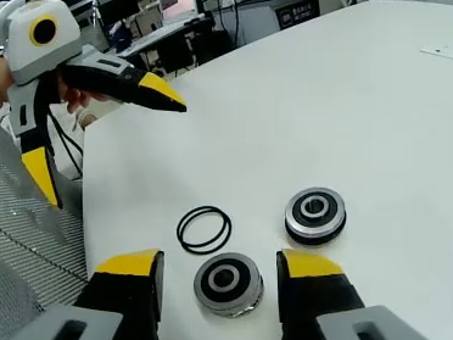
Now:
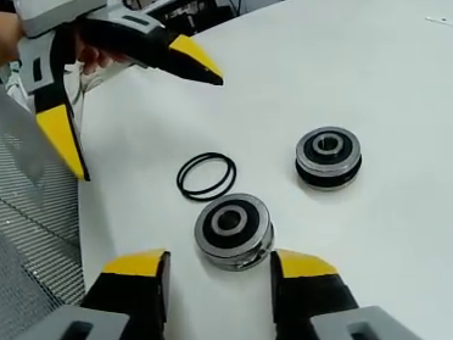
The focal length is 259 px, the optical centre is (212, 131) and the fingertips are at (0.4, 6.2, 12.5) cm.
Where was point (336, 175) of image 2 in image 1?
[322, 236]
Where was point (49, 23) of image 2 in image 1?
[32, 73]
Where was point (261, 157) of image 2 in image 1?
[254, 213]
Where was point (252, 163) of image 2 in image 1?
[246, 219]
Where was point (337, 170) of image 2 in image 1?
[323, 231]
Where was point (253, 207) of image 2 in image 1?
[245, 266]
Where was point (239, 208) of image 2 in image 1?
[232, 268]
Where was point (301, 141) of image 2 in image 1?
[290, 203]
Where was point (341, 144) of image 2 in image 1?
[327, 206]
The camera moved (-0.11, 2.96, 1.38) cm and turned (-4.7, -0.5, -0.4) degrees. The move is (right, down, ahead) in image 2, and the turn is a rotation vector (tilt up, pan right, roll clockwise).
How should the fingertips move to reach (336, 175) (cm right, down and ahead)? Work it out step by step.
Same point in image 1: (322, 236)
Lens distortion: too large to triangulate
Depth by eye ≈ 13.5 cm
Right of the camera ≈ 7.1 cm
Down from the camera ≈ 2.5 cm
Offset = (right, down, depth) − fingertips = (7.1, 2.5, 13.5) − (0.4, 6.2, 12.5) = (6.7, -3.7, 1.0) cm
Between the fingers? no
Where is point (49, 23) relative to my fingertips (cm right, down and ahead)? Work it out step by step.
Same point in image 1: (32, 73)
Lens distortion: too large to triangulate
Depth by eye ≈ 16.0 cm
Right of the camera ≈ -12.7 cm
Down from the camera ≈ -8.4 cm
Offset = (right, down, depth) − fingertips = (-12.7, -8.4, 16.0) − (0.4, 6.2, 12.5) = (-13.1, -14.6, 3.5) cm
Between the fingers? no
